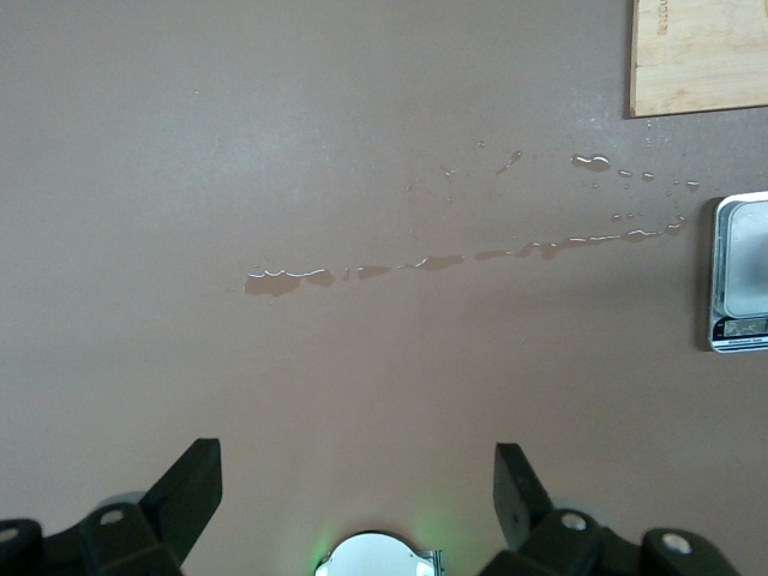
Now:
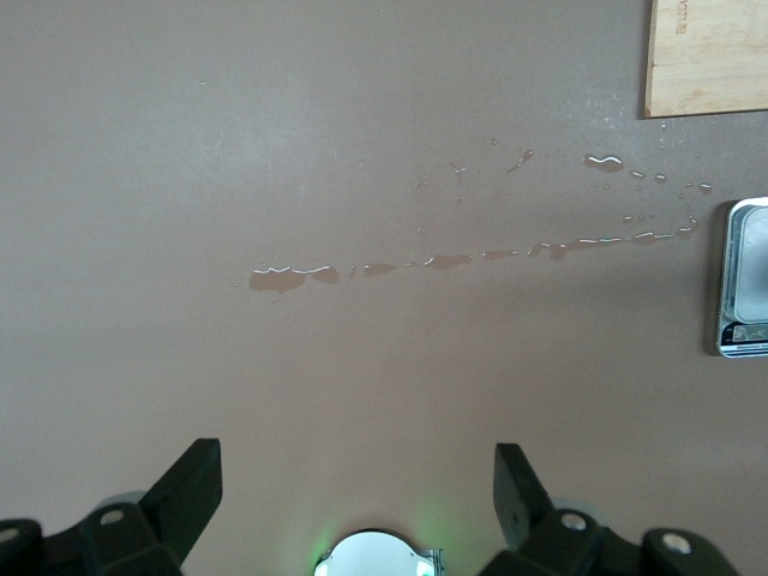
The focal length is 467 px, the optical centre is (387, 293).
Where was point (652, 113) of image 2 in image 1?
[637, 113]
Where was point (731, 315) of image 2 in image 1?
[721, 310]
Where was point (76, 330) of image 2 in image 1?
[76, 337]
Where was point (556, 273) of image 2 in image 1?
[547, 271]
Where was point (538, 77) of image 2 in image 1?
[524, 80]
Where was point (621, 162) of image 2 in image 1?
[608, 161]
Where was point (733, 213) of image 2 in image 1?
[720, 209]
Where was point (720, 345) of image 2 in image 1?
[712, 340]
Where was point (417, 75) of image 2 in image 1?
[405, 80]
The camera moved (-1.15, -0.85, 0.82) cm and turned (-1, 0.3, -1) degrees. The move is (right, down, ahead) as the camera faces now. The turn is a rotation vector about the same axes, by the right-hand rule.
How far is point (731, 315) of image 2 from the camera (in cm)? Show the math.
In image 1: (721, 310)
Lens distortion: small
Without the rotation = (721, 310) rotated by (1, -0.3, 1) degrees = (717, 308)
Shift in x = 717 - 731 = -14 px
Pixels from centre = 717 - 387 = 330 px
Depth = (focal length * move right - pixels from centre * move ahead) / shift = (467 * (-1.15) - 330 * 0.82) / (-14) = (-537.05 - 270.6) / (-14) = -807.65 / (-14) = 57.7 cm
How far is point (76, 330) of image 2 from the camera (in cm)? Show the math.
In image 1: (76, 337)
Lens distortion: small
Without the rotation = (76, 337) rotated by (1, -0.3, 1) degrees = (72, 323)
Shift in y = 323 - 330 = -7 px, too small to triangulate
Estimated depth ~ 65.4 cm
